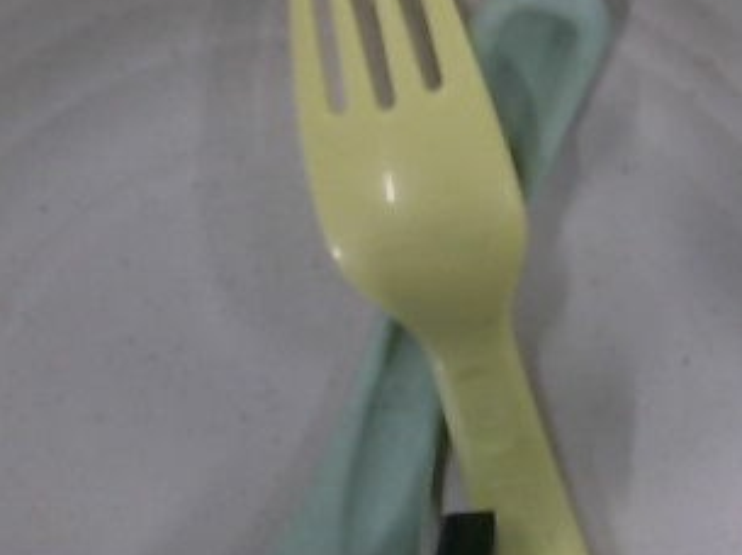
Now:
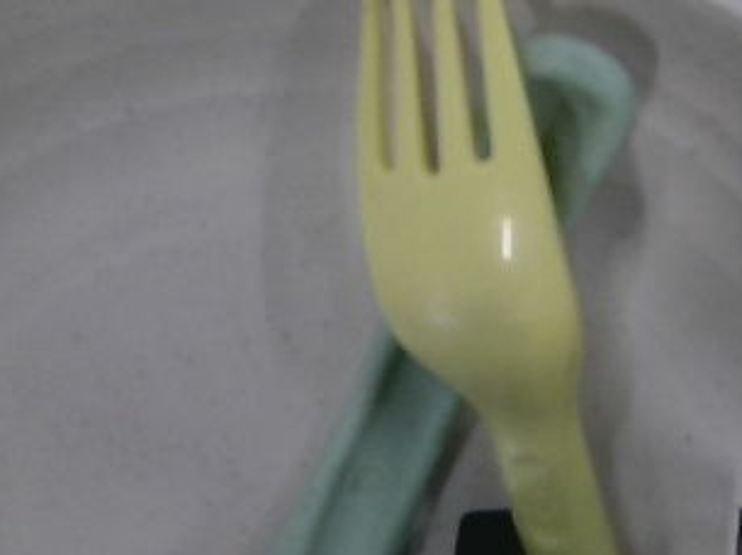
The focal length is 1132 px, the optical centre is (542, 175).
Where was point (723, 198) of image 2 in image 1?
[718, 137]
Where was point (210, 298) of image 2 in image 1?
[247, 228]
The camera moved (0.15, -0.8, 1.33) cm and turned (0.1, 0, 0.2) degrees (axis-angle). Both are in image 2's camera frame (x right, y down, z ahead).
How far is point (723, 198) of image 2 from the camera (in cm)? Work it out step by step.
Same point in image 1: (718, 137)
Lens distortion: small
With the camera's turn undone = (718, 137) rotated by (-0.1, 0, -0.2) degrees = (718, 138)
Parallax in y = 138 − 198 = -60 px
Pixels from centre = 138 − 175 = -37 px
Depth = (focal length × move down − pixels from centre × move ahead) / parallax = (1132 × (-0.8) − (-37) × 1.33) / (-60) = (-905.6 − (-49.21)) / (-60) = -856.39 / (-60) = 14.3 cm
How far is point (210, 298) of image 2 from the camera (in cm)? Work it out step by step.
Same point in image 1: (247, 228)
Lens distortion: small
With the camera's turn undone = (247, 228) rotated by (-0.1, 0, -0.2) degrees = (247, 231)
Parallax in y = 231 − 298 = -67 px
Pixels from centre = 231 − 175 = 56 px
Depth = (focal length × move down − pixels from centre × move ahead) / parallax = (1132 × (-0.8) − 56 × 1.33) / (-67) = (-905.6 − 74.48) / (-67) = -980.08 / (-67) = 14.6 cm
